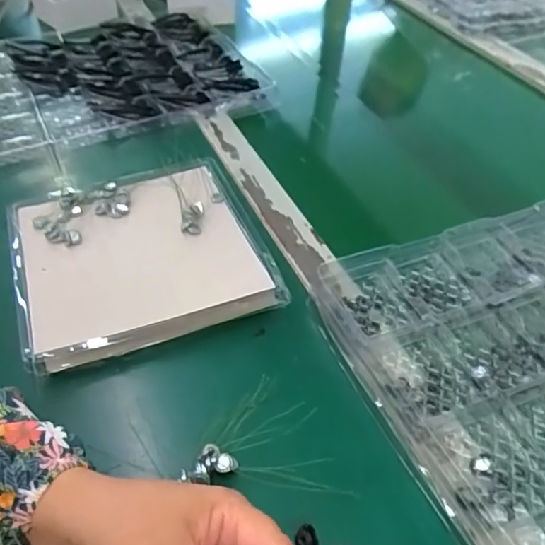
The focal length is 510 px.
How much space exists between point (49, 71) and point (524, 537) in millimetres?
767

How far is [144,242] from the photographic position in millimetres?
456

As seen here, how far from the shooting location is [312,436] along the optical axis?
379 mm

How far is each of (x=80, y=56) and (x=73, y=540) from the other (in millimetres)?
705

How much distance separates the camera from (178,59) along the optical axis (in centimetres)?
75.3

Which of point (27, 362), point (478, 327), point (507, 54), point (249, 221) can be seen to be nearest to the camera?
point (27, 362)

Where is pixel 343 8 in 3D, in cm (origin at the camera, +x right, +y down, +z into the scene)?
(15.7, -60.7, 127.9)

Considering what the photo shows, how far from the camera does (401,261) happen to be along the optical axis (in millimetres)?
448

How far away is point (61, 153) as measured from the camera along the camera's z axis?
59.3 centimetres

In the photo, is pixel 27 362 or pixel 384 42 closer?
pixel 27 362

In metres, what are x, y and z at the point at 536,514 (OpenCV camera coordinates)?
(0.153, 0.142, 0.302)

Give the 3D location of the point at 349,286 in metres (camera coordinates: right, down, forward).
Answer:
(0.061, 0.013, 0.424)

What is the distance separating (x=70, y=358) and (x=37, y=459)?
0.386ft

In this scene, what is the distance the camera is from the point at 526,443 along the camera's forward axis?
336mm

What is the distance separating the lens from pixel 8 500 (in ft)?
0.77

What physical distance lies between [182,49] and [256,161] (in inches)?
12.12

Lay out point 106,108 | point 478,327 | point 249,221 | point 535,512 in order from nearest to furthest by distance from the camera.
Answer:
point 535,512, point 478,327, point 249,221, point 106,108

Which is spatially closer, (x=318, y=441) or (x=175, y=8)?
(x=318, y=441)

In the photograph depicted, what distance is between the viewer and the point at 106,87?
0.69 meters

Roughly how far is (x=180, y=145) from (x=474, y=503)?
0.43 metres

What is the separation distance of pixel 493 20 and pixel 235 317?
0.73 metres

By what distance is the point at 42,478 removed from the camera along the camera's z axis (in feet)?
0.79

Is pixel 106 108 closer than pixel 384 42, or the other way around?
pixel 106 108
